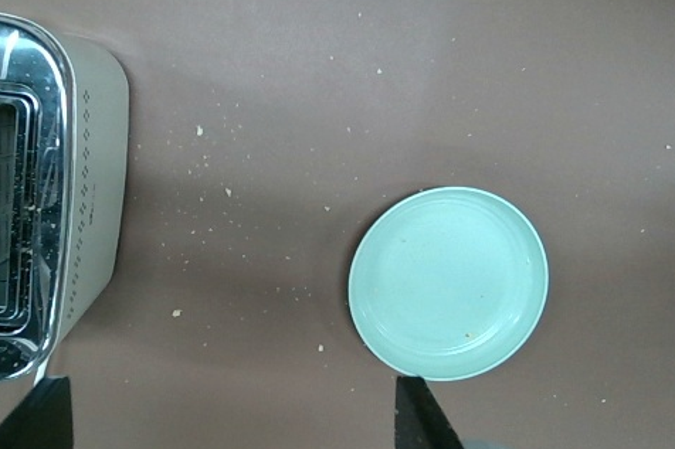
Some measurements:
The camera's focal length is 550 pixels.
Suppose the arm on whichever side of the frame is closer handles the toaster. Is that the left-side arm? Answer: Yes.
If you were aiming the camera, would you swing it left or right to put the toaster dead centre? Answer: Left.
